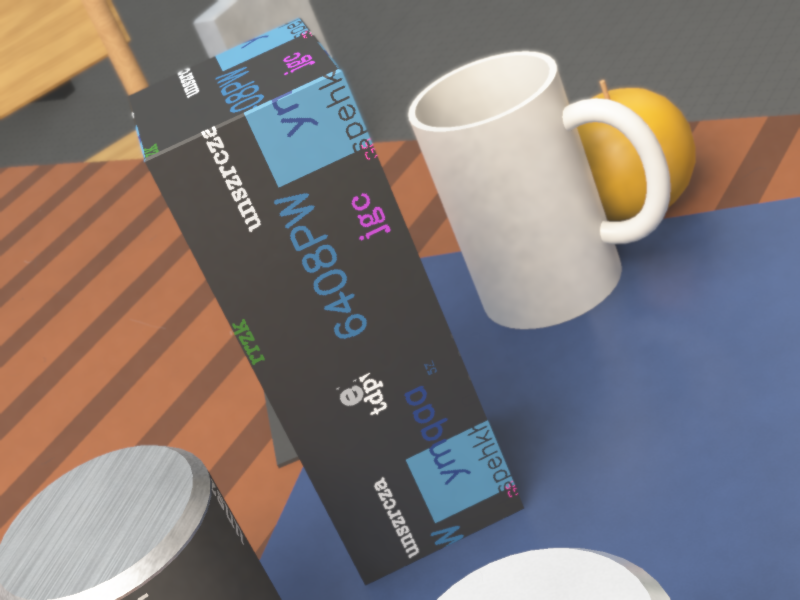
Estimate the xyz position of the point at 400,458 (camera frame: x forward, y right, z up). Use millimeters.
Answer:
(488, 0, -58)

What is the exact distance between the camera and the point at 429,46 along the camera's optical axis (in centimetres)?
288.6

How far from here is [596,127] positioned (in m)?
0.624

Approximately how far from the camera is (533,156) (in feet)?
1.858

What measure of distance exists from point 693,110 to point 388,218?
6.127 feet

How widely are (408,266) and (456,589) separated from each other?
0.532ft

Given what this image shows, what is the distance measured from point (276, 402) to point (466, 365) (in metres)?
0.160

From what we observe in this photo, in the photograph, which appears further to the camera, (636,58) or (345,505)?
(636,58)

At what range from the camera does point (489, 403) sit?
0.577 meters

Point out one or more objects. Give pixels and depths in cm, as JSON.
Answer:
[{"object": "mug", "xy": [530, 186], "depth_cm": 57.2}]

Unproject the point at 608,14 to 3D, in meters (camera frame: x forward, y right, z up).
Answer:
(2.681, 0.417, 0.571)

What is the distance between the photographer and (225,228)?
431 millimetres

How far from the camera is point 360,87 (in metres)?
2.834

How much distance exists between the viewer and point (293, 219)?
0.436 m

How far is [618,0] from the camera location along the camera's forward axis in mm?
2722

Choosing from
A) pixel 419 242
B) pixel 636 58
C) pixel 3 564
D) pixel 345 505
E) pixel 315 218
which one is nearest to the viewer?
pixel 3 564

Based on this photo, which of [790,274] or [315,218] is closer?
[315,218]

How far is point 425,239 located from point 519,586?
42.3 cm
